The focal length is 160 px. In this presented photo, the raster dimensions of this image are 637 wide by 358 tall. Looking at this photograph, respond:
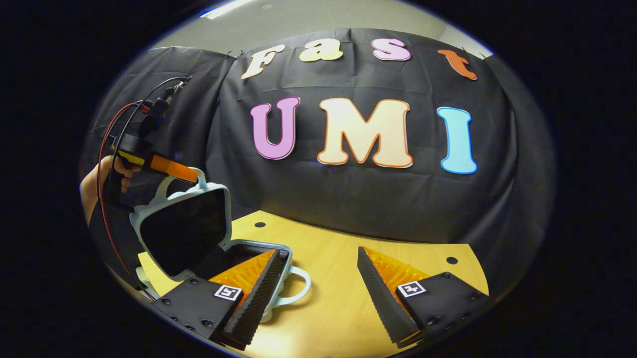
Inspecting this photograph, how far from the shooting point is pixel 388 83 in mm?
496

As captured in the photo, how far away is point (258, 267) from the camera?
11.0cm

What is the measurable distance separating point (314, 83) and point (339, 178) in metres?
0.496

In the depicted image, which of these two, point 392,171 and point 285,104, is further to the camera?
point 285,104

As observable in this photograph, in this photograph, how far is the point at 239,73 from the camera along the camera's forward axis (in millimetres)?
727

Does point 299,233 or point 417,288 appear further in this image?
point 299,233

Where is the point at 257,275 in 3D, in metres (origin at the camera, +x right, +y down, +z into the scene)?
(-0.048, 0.081, 0.098)

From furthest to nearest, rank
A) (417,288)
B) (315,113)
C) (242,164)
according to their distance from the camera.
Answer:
(242,164), (315,113), (417,288)

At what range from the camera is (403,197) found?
1.806 feet

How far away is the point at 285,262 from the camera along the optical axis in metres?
0.402

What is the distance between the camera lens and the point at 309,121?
620 mm

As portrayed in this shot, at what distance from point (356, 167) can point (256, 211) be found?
61.0cm

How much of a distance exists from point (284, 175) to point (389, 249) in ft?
1.868

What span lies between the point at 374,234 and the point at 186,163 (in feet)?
3.676

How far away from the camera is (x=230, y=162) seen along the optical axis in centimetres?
81.2

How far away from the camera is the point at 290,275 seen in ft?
1.318

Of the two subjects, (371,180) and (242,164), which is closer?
(371,180)

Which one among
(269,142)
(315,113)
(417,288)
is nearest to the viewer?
(417,288)

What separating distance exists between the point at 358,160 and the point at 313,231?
1.271 ft

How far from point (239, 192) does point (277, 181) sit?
305mm

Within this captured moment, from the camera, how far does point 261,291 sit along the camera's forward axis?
3.23 inches

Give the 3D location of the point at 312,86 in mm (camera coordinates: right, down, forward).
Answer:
(-29, -492, 595)

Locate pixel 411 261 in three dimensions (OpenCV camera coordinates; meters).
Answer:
(0.332, 0.319, 0.440)
